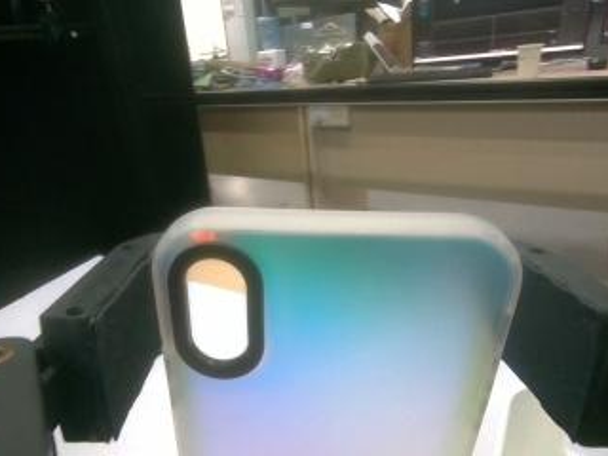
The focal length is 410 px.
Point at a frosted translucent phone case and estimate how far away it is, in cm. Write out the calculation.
Location: (388, 289)
Edge pixels: (162, 332), (506, 332)
Size in the image = 506 - 162 = 344 px
Actual size ~ 6.2 cm
Depth = focal length * actual size / size in the image = 410 * 6.2 / 344 = 7.4 cm
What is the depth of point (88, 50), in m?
1.351
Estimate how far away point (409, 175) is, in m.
1.603
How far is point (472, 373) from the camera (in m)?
0.077
